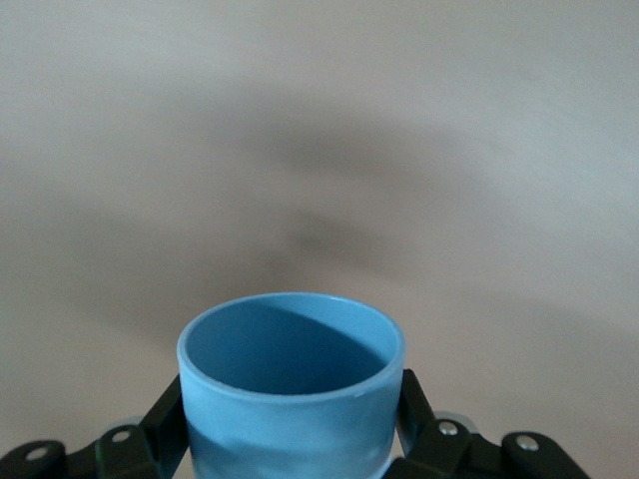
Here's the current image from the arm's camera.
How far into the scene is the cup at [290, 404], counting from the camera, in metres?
0.105 m, roughly.
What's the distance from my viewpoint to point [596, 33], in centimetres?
Around 23.3 cm.
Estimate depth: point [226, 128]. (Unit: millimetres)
I'd say 313 mm.
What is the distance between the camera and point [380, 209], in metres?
0.294 m, roughly.
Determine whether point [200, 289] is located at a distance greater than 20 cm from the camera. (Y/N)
Y
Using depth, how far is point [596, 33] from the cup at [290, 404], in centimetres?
About 27.6 cm apart.
